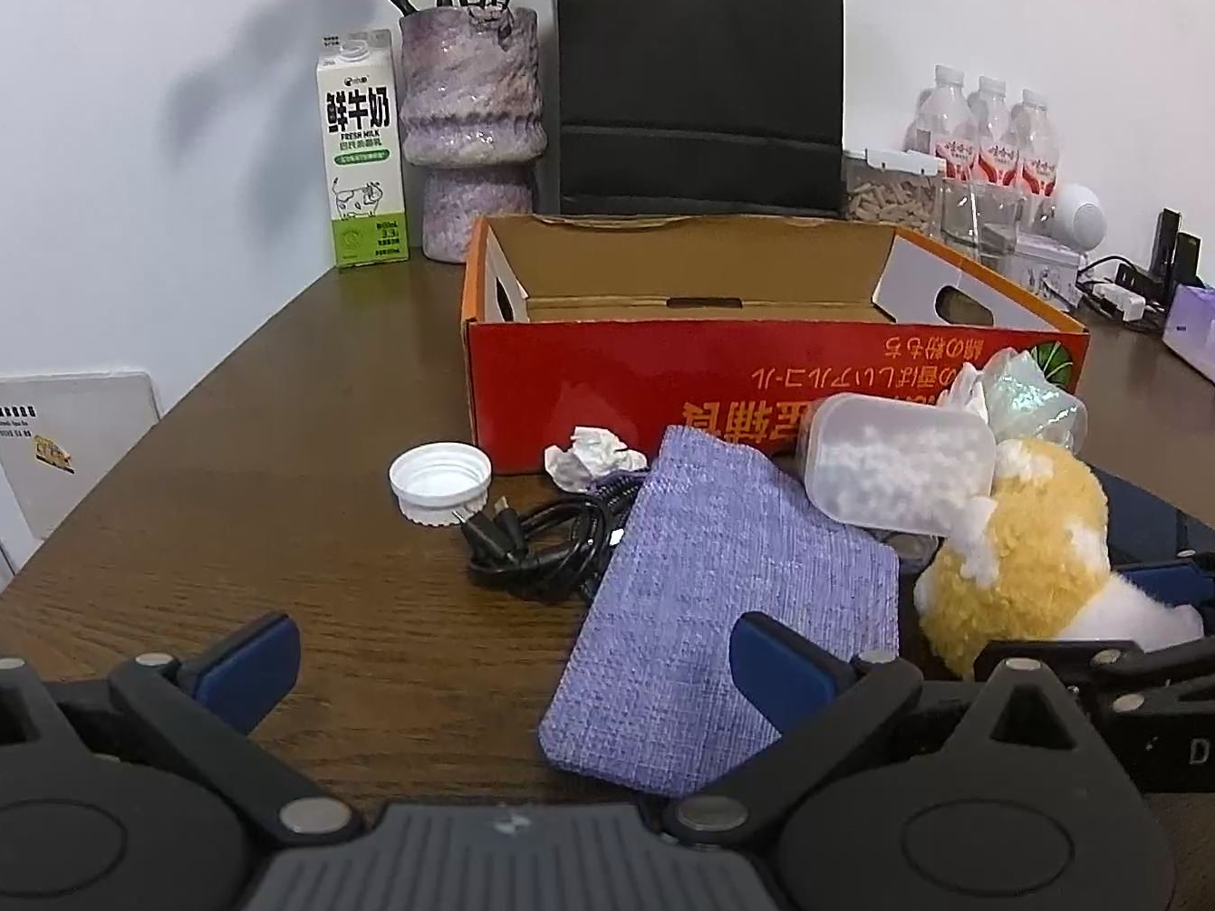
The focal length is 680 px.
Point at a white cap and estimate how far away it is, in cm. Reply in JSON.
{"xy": [438, 480], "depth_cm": 27.0}
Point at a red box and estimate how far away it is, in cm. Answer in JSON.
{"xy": [629, 325], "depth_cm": 25.7}
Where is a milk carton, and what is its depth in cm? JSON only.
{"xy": [357, 71], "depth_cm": 54.4}
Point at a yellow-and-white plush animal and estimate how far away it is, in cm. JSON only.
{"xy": [1021, 566], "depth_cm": 15.2}
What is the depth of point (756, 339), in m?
0.260
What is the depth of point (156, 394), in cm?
86.6
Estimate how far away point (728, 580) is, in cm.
19.7
